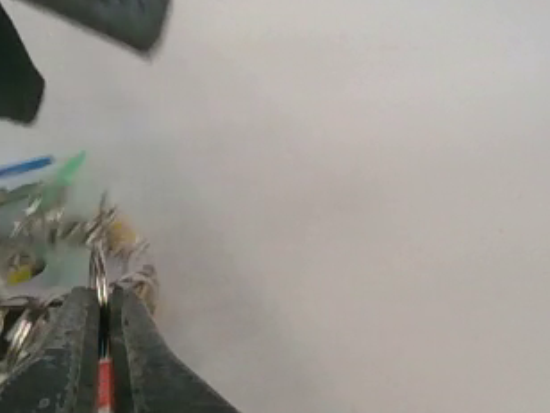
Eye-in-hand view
camera-to-spot at column 290, row 45 minus camera-to-spot at column 24, row 65 (meters)?
Around 0.270 m, I think.
Identify whichever of the spot at column 118, row 33 and the spot at column 363, row 67 lies farther from the camera.
The spot at column 363, row 67 is deeper.
Estimate the distance from the camera to the spot at column 234, row 290. In meters, please.
0.322 m or so.
What's the range from the camera to the spot at column 190, row 333 (meters)?
Roughly 0.298 m from the viewpoint.
The spot at column 190, row 333 to the spot at column 290, row 45, how far (meters)?
approx 0.231 m
How far off is the spot at column 24, row 65 from the spot at column 118, row 33 (meters)?
Approximately 0.085 m.
Range to the spot at column 291, row 101 (meters)?
About 0.434 m from the camera.
